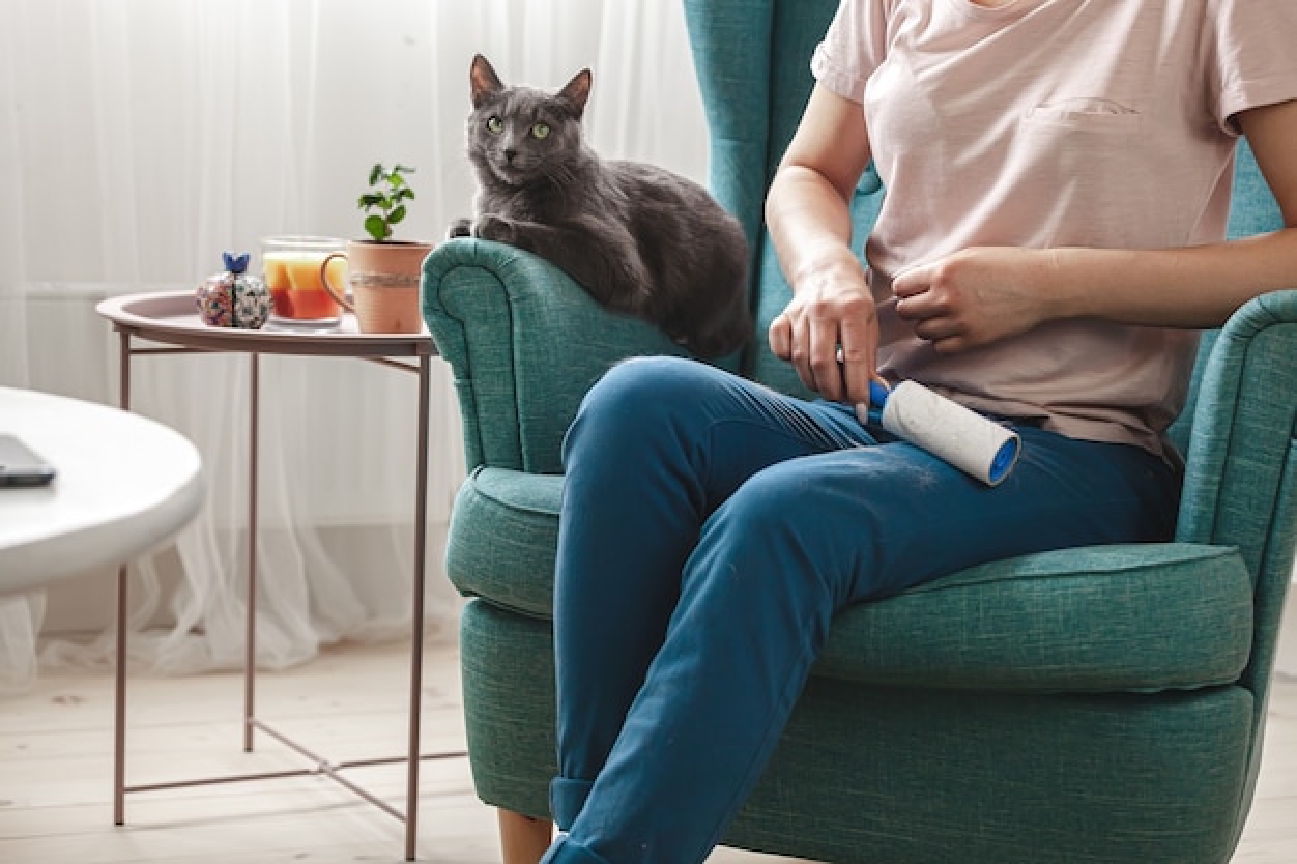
Operator: Does a 0.076 feet opening suffice to grasp the lint roller near (945,429) across its width? Return a boolean.
Robot: false
Operator: What would the armchair seat cushion near (943,618) measure tip to tip, in feet? Just the number.
Robot: 1.9
Operator: Quick one: is the armchair armrest near (521,349) under 0.2 feet wide? Return a boolean.
Robot: false
